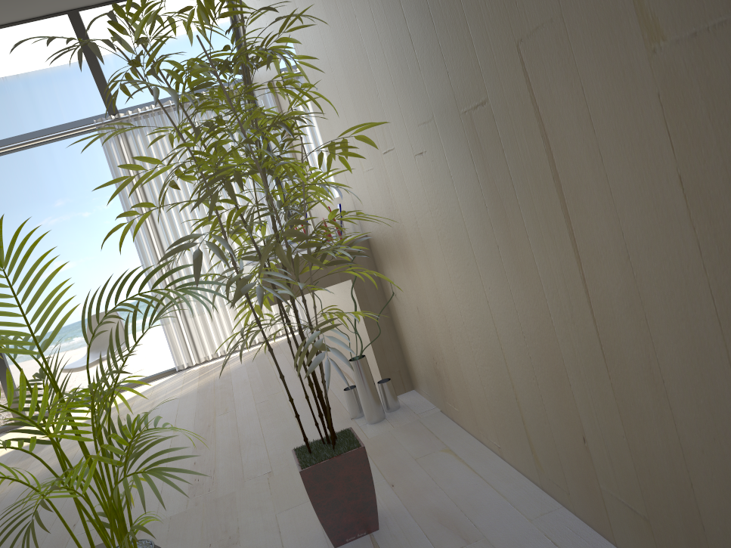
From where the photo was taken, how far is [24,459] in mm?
4193

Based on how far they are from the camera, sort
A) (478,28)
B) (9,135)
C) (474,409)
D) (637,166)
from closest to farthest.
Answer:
(637,166) → (478,28) → (474,409) → (9,135)

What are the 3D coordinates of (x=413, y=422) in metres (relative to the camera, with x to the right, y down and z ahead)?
(0.20, 0.61, 2.81)

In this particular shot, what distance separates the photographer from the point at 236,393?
4.21 m

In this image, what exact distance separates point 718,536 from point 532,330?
610mm

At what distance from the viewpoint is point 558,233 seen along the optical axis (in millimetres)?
1389

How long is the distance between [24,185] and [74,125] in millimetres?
10490

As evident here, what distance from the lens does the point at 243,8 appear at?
4567 mm

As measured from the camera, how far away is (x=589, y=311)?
137 cm

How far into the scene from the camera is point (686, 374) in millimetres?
1131

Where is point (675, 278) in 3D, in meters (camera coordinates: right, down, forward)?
(0.50, 0.01, 1.07)

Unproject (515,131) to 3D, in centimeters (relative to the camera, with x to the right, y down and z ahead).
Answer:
(32, -31, 142)

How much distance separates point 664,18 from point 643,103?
136mm

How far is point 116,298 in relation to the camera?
6.02 ft

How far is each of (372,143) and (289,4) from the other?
1.47 m

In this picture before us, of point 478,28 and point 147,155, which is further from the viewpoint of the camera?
point 147,155

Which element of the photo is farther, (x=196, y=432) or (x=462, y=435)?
(x=196, y=432)

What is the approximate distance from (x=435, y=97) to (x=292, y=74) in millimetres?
492

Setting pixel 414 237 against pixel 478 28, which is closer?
pixel 478 28

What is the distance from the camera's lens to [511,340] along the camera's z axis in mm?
1834

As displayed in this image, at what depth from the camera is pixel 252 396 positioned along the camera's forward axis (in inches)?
158

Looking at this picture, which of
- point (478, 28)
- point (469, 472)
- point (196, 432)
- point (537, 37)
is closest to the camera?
point (537, 37)

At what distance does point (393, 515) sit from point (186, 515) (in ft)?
3.03
